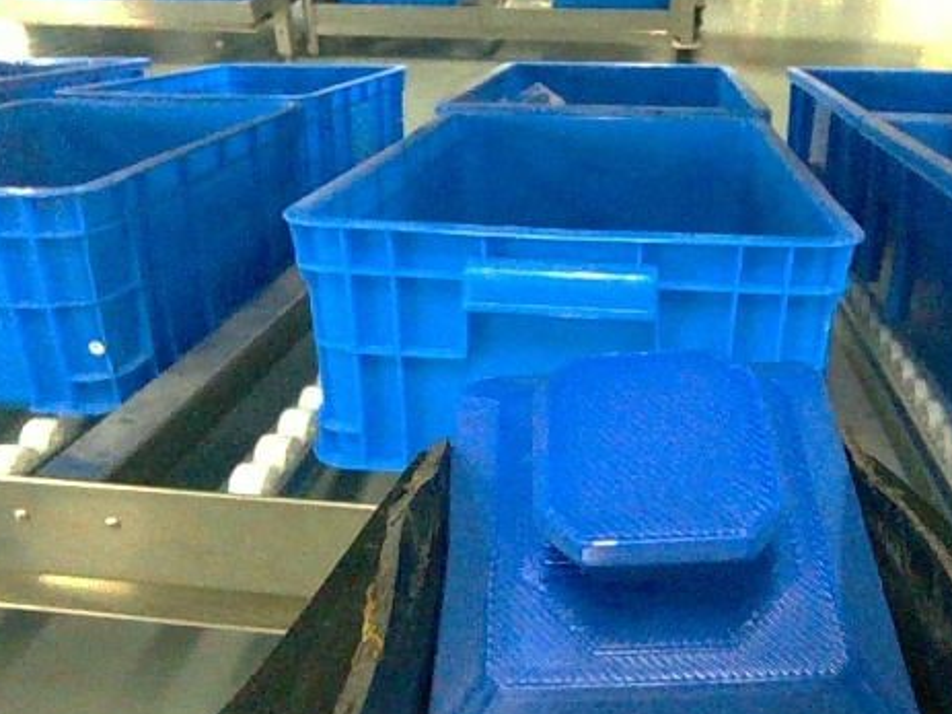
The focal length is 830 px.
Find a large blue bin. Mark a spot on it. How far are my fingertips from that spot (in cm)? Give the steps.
Where the fingertips would meet: pixel (641, 485), depth ≈ 10.0 cm
Large blue bin: pixel (510, 79), depth ≈ 123.5 cm
Ahead = object depth − fingertip depth = 123.5 − 10.0 = 113.5 cm
Right of the fingertips ≈ -9.5 cm
Down from the fingertips ≈ -34.8 cm
Distance = √(ahead² + right² + down²) = √(113.5² + (-9.5)² + (-34.8)²) = 119.1 cm
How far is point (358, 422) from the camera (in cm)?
50.6
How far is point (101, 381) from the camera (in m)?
0.570
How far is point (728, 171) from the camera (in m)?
0.846
